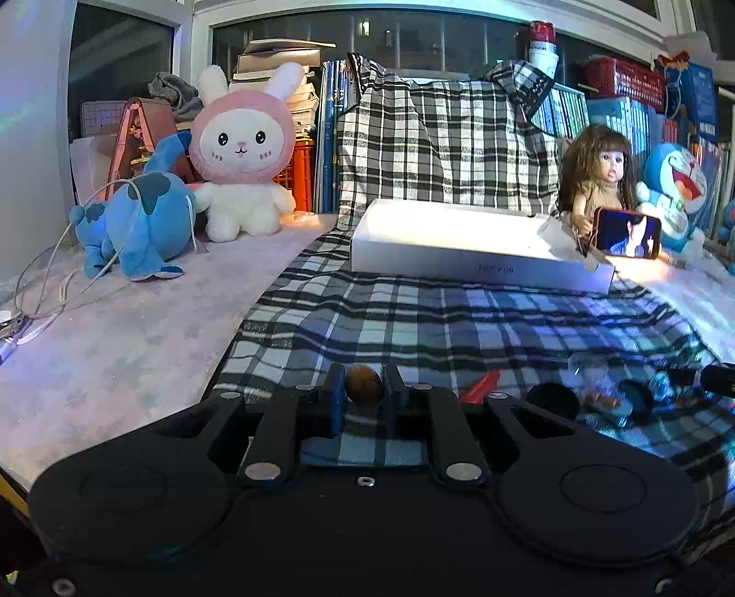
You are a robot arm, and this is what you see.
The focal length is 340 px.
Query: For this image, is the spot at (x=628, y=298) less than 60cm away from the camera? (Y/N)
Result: Y
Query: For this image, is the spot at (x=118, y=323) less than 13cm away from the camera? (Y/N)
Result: N
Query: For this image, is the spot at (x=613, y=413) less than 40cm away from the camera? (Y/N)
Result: Y
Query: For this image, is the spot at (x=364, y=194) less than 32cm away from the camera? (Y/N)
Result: N
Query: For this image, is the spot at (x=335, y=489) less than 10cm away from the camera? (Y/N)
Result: Y
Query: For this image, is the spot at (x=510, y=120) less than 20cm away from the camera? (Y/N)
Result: N
